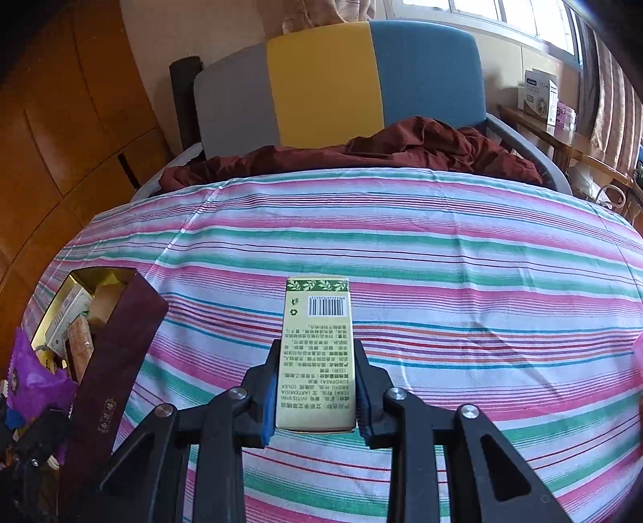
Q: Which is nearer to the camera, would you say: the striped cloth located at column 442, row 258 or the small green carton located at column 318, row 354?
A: The small green carton
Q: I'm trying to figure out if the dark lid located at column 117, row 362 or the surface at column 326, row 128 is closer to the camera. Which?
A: The dark lid located at column 117, row 362
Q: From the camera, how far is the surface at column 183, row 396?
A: 15.8 centimeters
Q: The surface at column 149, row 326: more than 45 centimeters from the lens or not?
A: No
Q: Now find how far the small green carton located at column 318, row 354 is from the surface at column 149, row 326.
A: 18.9 centimeters
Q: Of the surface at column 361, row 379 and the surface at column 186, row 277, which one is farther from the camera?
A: The surface at column 186, row 277
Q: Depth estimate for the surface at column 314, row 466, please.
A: 11.9 centimeters
